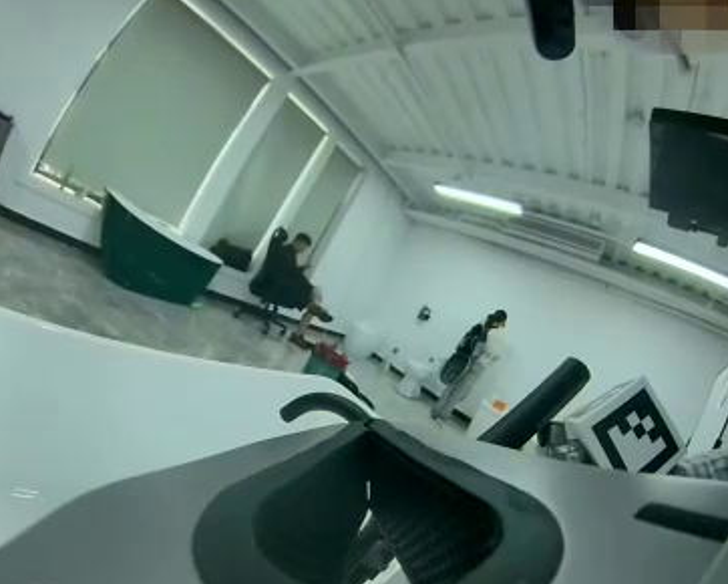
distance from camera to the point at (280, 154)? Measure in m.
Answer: Around 3.52 meters
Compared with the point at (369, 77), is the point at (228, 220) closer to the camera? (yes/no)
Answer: No
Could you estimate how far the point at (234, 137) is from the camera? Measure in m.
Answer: Around 3.08 meters
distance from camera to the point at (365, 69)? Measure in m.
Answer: Around 2.73 meters
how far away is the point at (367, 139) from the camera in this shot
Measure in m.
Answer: Around 3.88 meters
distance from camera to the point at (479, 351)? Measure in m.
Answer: Around 3.81 meters
